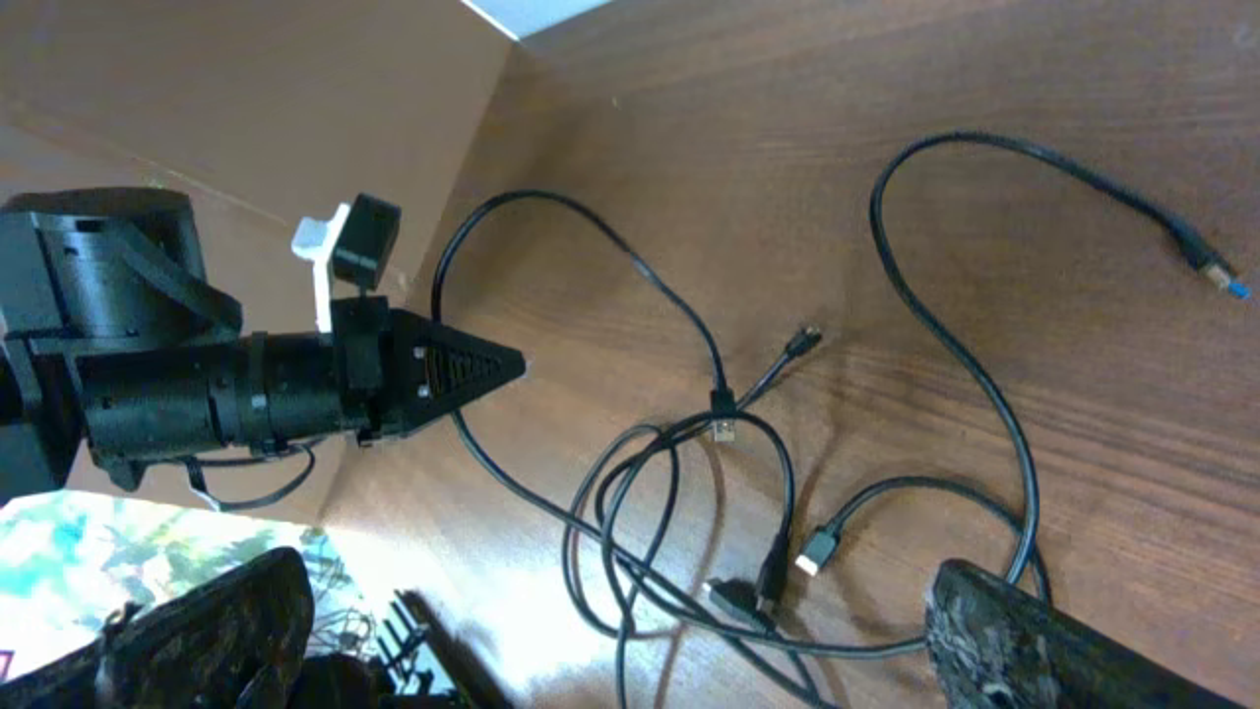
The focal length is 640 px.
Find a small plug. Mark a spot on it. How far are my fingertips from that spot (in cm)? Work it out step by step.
Where the fingertips would meet: at (623, 587), depth: about 9.5 cm
Small plug: at (819, 548), depth: about 36.3 cm
Forward = object depth - fingertip depth = 36.3 - 9.5 = 26.8 cm
Right of the fingertips: about 11.2 cm
Down from the fingertips: about 7.7 cm
Total distance = sqrt(forward^2 + right^2 + down^2) = sqrt(26.8^2 + 11.2^2 + 7.7^2) = 30.0 cm
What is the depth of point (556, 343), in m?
0.645
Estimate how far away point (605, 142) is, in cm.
70.9
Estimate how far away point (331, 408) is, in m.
0.316
